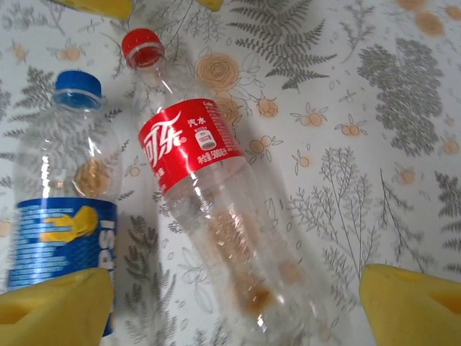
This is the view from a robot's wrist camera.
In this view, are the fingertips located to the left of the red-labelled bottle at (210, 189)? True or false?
false
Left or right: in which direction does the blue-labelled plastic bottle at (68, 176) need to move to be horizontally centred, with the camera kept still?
right
